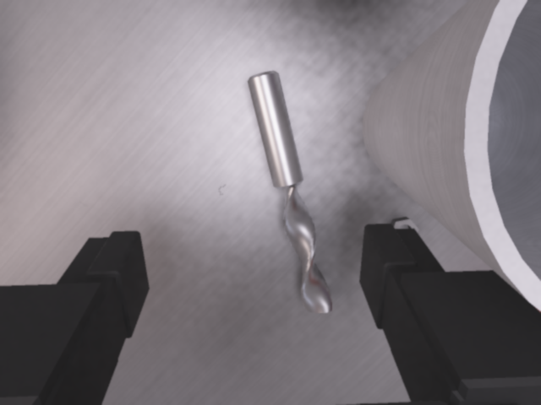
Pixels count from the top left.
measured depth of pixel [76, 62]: 16 cm.
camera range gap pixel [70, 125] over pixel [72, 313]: 7 cm.
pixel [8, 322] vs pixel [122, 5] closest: Pixel [8, 322].
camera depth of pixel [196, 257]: 17 cm.
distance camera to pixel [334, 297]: 17 cm.
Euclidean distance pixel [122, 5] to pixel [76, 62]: 3 cm.
